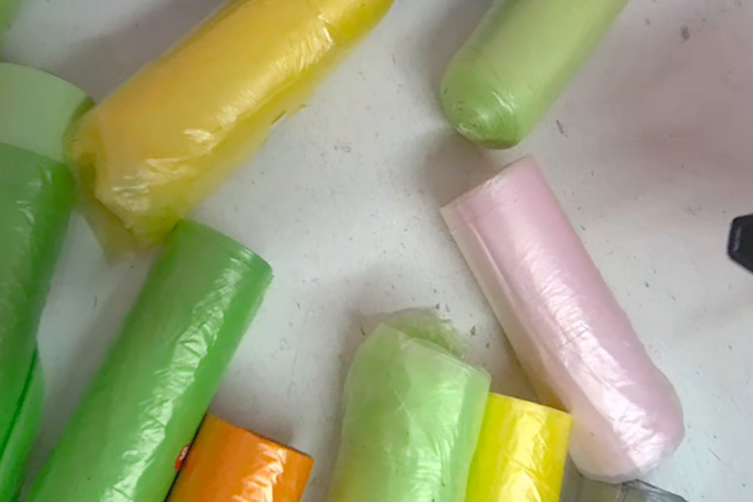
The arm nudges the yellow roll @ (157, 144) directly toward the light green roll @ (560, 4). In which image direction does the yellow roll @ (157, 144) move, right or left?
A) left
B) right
B)
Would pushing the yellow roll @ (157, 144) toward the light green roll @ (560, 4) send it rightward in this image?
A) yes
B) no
A)
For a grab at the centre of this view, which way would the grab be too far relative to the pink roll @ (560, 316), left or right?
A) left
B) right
A)
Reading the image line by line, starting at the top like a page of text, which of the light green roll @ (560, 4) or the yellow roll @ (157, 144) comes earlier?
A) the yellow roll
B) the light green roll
B)
